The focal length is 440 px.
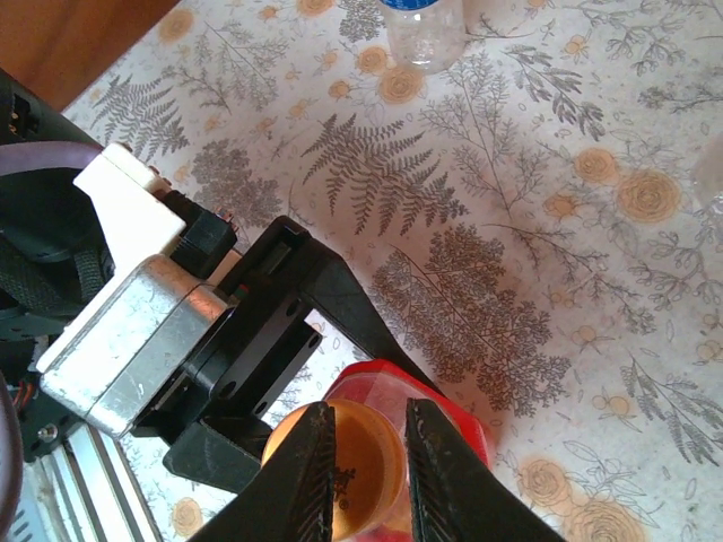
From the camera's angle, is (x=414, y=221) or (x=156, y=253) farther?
(x=414, y=221)

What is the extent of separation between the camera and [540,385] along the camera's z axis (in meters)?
0.289

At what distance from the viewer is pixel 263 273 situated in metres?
0.171

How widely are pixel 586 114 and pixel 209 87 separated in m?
0.358

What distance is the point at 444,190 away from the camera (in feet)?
1.132

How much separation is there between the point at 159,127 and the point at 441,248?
12.98 inches

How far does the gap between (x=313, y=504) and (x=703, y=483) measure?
0.284 m

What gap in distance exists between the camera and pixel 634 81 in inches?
12.68

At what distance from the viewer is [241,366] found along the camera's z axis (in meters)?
0.165

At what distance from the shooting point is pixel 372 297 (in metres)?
0.340

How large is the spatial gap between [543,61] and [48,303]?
369mm

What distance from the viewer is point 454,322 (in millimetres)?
316

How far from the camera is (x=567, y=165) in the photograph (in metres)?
0.321

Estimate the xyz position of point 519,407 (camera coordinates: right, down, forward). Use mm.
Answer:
(103, 87, 289)

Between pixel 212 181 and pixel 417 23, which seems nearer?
pixel 417 23

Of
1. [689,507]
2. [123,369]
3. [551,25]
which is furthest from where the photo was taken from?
[551,25]

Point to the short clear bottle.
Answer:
(424, 28)

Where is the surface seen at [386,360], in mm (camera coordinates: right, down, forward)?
(9, 31, 161)

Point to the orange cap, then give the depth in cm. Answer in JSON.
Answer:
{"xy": [351, 470], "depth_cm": 9.3}
